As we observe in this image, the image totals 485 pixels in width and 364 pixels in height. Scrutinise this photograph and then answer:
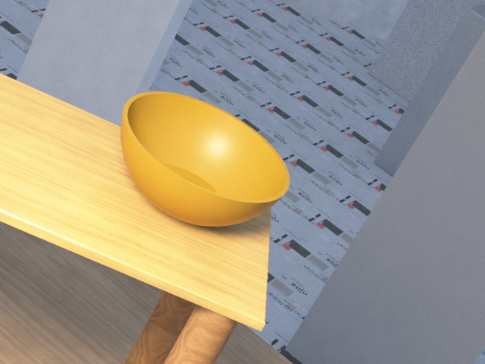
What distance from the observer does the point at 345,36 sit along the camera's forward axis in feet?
13.395

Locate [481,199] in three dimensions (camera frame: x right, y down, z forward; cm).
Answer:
(42.5, 3.2, 209.1)

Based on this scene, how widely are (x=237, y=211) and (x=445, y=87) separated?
2.489 m

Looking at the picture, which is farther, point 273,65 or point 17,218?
point 273,65

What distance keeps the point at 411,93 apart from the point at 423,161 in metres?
1.723

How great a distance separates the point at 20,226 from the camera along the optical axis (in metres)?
0.698

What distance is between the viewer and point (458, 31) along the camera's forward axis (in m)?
3.102

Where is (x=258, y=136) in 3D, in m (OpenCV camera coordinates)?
(0.011, -0.032, 0.823)

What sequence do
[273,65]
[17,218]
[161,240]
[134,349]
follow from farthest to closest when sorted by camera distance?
[273,65], [134,349], [161,240], [17,218]

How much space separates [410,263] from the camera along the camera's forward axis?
2.187m

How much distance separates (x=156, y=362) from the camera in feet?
2.974

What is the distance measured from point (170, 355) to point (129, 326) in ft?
1.109

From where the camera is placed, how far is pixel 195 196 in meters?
0.729

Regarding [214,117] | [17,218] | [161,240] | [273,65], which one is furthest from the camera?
[273,65]

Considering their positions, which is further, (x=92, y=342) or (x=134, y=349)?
(x=92, y=342)

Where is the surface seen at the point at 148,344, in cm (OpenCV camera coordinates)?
(-7.2, 12.4, 90.0)

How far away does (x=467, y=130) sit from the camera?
207.3 centimetres

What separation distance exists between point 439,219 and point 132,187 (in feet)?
4.675

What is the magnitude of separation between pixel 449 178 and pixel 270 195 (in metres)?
1.365

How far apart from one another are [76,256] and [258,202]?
1.428 ft

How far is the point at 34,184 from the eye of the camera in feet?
2.401

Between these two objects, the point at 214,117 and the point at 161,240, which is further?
the point at 214,117

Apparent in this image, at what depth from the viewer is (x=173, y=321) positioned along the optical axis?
88.6cm
